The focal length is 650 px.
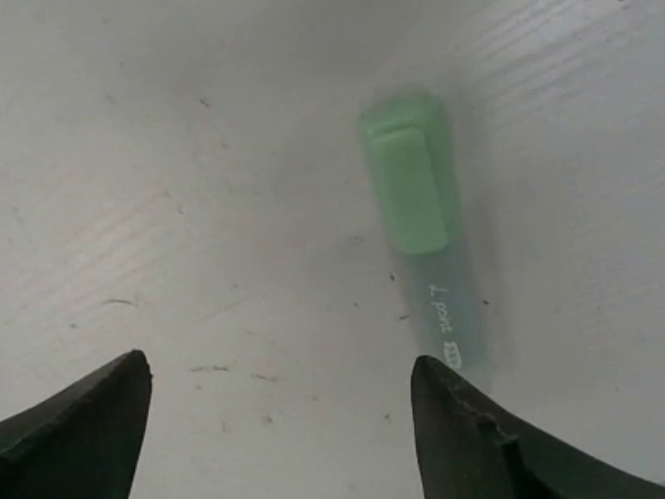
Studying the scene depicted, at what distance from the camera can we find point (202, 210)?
0.721ft

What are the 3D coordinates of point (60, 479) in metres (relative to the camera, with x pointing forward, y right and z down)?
(0.094, -0.041, 0.035)

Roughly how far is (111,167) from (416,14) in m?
0.108

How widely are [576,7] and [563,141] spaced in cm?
3.8

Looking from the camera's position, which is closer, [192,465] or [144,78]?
[144,78]

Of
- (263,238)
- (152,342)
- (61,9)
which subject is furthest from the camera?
(152,342)

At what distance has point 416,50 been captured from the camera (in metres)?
0.185

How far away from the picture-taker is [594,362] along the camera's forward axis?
9.56 inches

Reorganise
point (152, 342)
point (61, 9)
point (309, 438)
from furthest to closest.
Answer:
1. point (309, 438)
2. point (152, 342)
3. point (61, 9)

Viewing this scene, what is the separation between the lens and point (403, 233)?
20.5cm

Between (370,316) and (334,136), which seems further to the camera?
(370,316)

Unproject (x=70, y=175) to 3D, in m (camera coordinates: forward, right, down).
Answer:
(0.217, -0.089, -0.025)

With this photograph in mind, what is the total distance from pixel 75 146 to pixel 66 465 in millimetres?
138

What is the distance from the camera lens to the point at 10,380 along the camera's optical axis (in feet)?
0.911

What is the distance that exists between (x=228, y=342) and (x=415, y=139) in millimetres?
115

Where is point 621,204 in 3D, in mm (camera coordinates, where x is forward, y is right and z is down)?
(205, 90, -14)

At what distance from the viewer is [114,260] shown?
235 mm

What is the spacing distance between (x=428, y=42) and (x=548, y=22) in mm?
32

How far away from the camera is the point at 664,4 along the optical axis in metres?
0.173

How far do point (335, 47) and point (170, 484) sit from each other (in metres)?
0.229

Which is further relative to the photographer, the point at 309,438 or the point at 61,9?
the point at 309,438

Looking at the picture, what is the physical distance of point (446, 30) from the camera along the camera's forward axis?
0.595ft

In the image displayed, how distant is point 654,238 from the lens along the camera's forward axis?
0.695 ft
